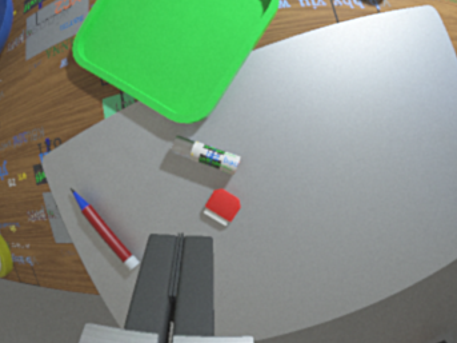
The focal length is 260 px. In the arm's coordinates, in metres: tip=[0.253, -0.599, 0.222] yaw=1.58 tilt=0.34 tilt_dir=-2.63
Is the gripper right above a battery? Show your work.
Battery: at (205, 154)
Spot straight below the gripper: (219, 185)
Gap right in the image ≈ -0.012 m
Gap up in the image ≈ 0.032 m
Image right, in the arm's axes = (cos(yaw), sin(yaw)) = (cos(1.58), sin(1.58)) = (-0.009, 1.000)
Image up, in the arm's axes = (-sin(yaw), cos(yaw)) = (-1.000, -0.009)
Move = gap right * image right + gap up * image up = -0.012 * (-0.009, 1.000) + 0.032 * (-1.000, -0.009) = (-0.032, -0.012) m
Goal = tip + move = (0.253, -0.599) + (-0.032, -0.012) = (0.221, -0.611) m
Distance to move = sqrt((-0.032)^2 + (-0.012)^2) = 0.034 m
Lined up (within 0.02 m)? 0.034 >= 0.02, so no
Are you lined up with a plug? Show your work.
Plug: at (223, 206)
Spot straight below the gripper: (219, 185)
Gap right in the image ≈ 0.006 m
Gap up in the image ≈ -0.019 m
Image right, in the arm's axes = (cos(yaw), sin(yaw)) = (cos(1.58), sin(1.58)) = (-0.009, 1.000)
Image up, in the arm's axes = (-sin(yaw), cos(yaw)) = (-1.000, -0.009)
Move = gap right * image right + gap up * image up = 0.006 * (-0.009, 1.000) + (-0.019) * (-1.000, -0.009) = (0.019, 0.006) m
Goal = tip + move = (0.253, -0.599) + (0.019, 0.006) = (0.272, -0.593) m
Distance to move = sqrt(0.019^2 + 0.006^2) = 0.01992 m
Lined up (within 0.02 m)? 0.01992 < 0.02, so yes
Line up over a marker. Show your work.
Marker: at (105, 232)
Spot straight below the gripper: (219, 185)
Gap right in the image ≈ -0.127 m
Gap up in the image ≈ -0.063 m
Image right, in the arm's axes = (cos(yaw), sin(yaw)) = (cos(1.58), sin(1.58)) = (-0.009, 1.000)
Image up, in the arm's axes = (-sin(yaw), cos(yaw)) = (-1.000, -0.009)
Move = gap right * image right + gap up * image up = -0.127 * (-0.009, 1.000) + (-0.063) * (-1.000, -0.009) = (0.064, -0.126) m
Goal = tip + move = (0.253, -0.599) + (0.064, -0.126) = (0.317, -0.725) m
Distance to move = sqrt(0.064^2 + (-0.126)^2) = 0.141 m
Lined up before moving (within 0.02 m)? 0.141 >= 0.02, so no
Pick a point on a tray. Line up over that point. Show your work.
Tray: at (176, 28)
Spot straight below the gripper: (219, 185)
Gap right in the image ≈ -0.050 m
Gap up in the image ≈ 0.162 m
Image right, in the arm's axes = (cos(yaw), sin(yaw)) = (cos(1.58), sin(1.58)) = (-0.009, 1.000)
Image up, in the arm's axes = (-sin(yaw), cos(yaw)) = (-1.000, -0.009)
Move = gap right * image right + gap up * image up = -0.050 * (-0.009, 1.000) + 0.162 * (-1.000, -0.009) = (-0.162, -0.051) m
Goal = tip + move = (0.253, -0.599) + (-0.162, -0.051) = (0.091, -0.650) m
Distance to move = sqrt((-0.162)^2 + (-0.051)^2) = 0.170 m
Lined up before moving (within 0.02 m)? 0.170 >= 0.02, so no
